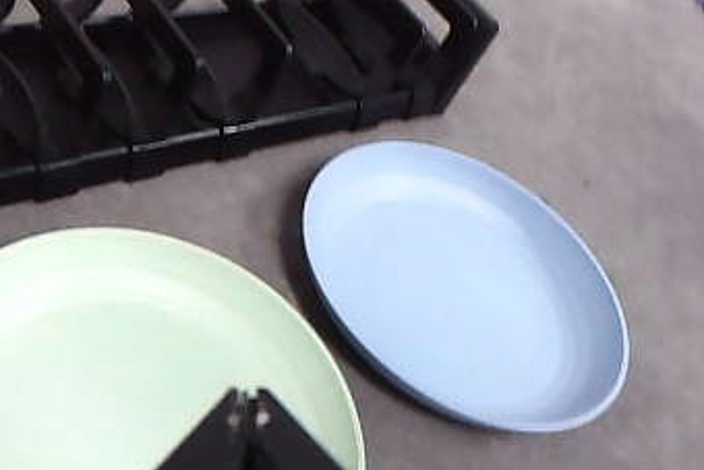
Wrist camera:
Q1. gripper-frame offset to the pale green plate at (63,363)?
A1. Left: 3.2 inches / down: 5.1 inches / forward: 10.1 inches

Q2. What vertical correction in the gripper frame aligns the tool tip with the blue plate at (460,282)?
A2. Down: 5.8 inches

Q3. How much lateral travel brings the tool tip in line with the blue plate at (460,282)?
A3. Right: 4.9 inches

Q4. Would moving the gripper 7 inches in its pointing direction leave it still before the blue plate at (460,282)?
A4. Yes

